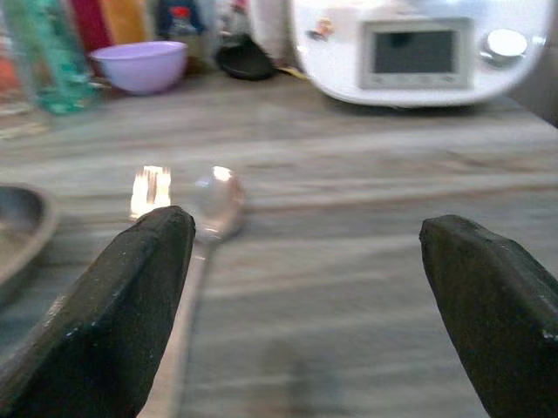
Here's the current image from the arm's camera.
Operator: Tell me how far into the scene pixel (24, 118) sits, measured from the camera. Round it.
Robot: About 42 cm.
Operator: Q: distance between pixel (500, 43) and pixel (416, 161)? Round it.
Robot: About 18 cm.
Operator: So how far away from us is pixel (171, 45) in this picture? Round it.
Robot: About 58 cm.
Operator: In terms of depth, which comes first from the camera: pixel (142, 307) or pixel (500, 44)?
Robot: Pixel (142, 307).
